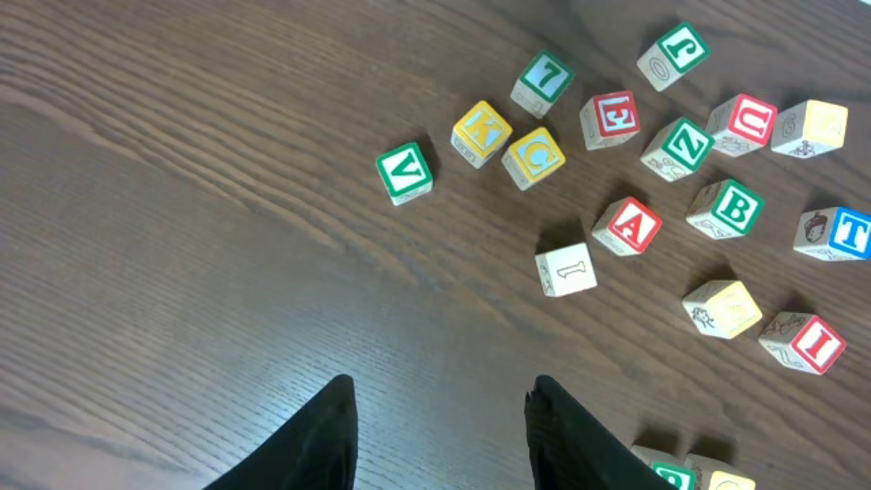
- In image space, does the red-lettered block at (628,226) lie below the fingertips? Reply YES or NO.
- NO.
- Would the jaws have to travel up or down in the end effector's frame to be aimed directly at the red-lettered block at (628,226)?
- You'd move down.
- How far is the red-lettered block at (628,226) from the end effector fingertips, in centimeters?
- About 24 cm from the red-lettered block at (628,226).
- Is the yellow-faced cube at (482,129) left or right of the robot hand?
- The yellow-faced cube at (482,129)? right.
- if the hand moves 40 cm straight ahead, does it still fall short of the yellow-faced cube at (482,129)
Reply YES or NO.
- NO
